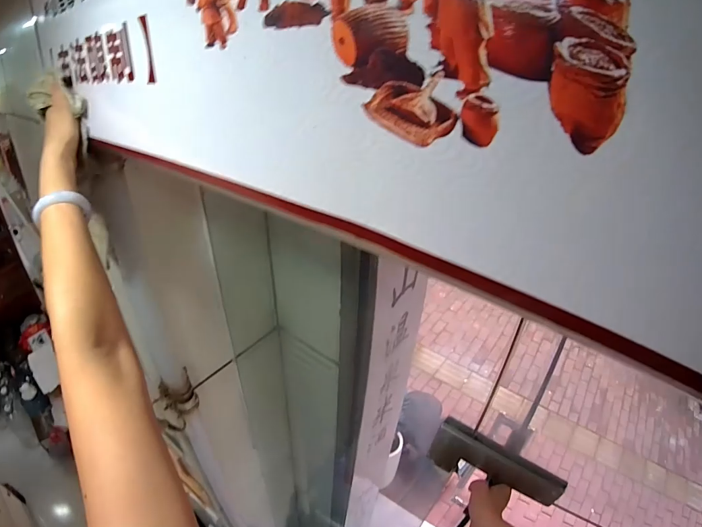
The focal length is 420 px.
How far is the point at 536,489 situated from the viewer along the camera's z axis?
48.0 centimetres

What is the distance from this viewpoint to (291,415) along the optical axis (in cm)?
116.4

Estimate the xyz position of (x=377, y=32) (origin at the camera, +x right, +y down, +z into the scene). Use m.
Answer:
(0.014, -0.091, 0.146)

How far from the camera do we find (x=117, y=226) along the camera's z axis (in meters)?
0.55

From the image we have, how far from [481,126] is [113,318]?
0.28 metres

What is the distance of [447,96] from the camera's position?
14.3cm

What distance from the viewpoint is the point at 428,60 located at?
14.0 centimetres

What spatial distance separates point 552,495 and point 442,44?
22.55 inches

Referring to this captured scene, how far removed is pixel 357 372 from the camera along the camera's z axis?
903mm

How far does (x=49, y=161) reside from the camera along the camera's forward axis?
32.3 cm

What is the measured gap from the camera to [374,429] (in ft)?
3.78

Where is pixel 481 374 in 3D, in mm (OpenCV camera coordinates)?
(1106, 903, 3225)

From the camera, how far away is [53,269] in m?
0.27

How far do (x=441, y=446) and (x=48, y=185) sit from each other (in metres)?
0.60

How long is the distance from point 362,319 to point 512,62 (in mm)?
709

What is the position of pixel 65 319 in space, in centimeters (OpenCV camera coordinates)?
(-20.8, 4.3, 25.0)
